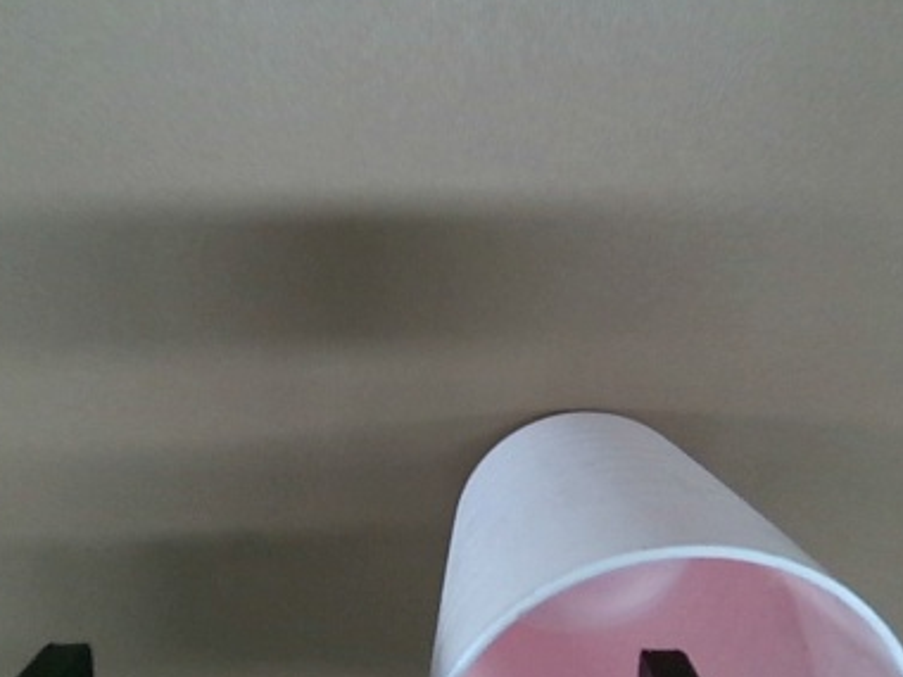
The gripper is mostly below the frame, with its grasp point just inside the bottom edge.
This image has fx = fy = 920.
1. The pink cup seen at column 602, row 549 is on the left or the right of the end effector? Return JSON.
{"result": "right"}
